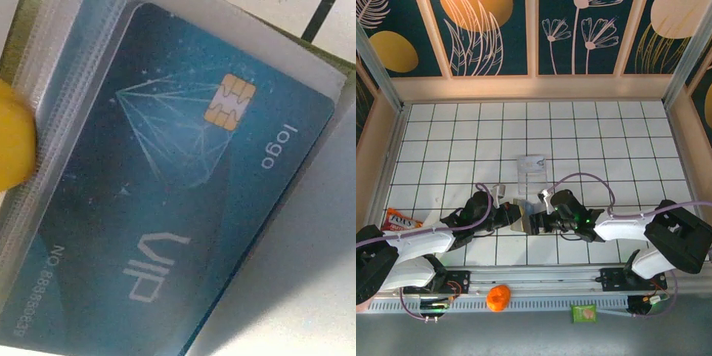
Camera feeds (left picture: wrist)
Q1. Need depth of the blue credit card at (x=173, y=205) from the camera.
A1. 93 mm.

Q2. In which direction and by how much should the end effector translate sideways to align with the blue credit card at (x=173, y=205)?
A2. Right by 10 mm.

